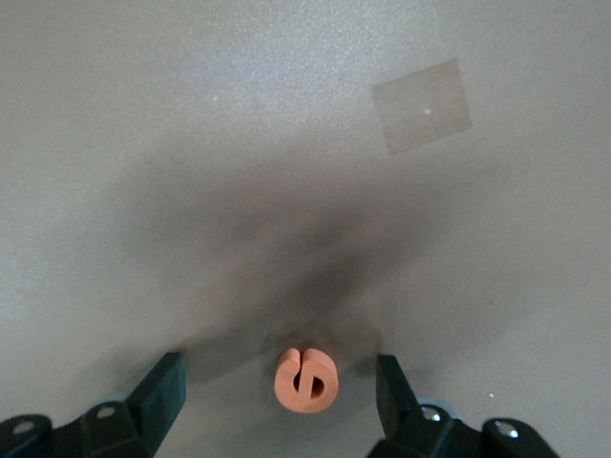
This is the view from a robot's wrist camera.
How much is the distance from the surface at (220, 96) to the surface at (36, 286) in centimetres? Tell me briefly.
My estimate is 10.3 centimetres.
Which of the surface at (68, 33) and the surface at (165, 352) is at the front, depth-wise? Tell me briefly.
It's the surface at (68, 33).
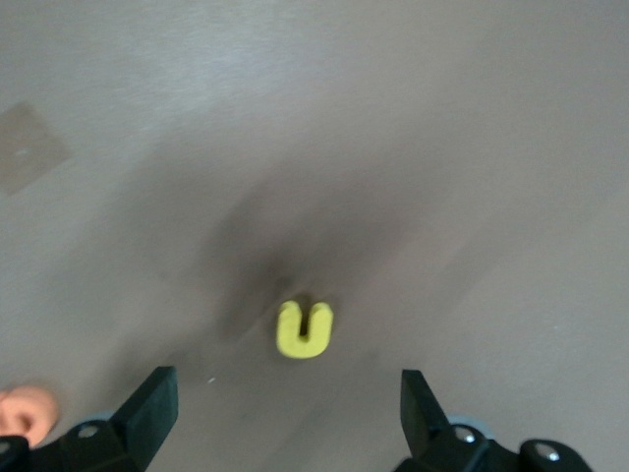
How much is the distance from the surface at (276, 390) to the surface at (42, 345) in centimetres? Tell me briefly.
My estimate is 10.4 centimetres.
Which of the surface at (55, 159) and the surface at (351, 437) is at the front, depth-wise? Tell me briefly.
It's the surface at (55, 159).
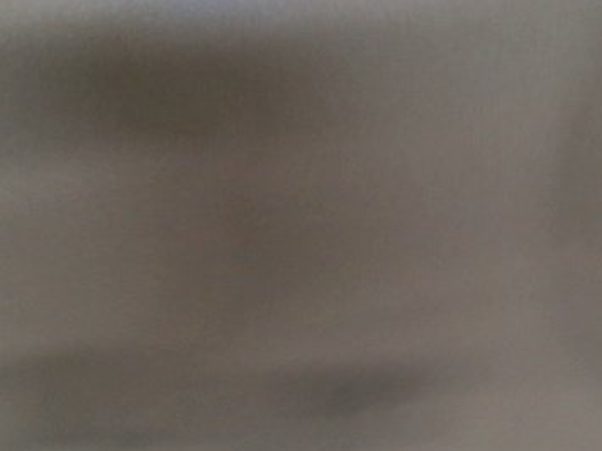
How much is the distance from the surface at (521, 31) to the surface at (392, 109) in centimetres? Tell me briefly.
My estimate is 3.8 centimetres.
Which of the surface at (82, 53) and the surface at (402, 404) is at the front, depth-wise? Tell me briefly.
It's the surface at (82, 53).
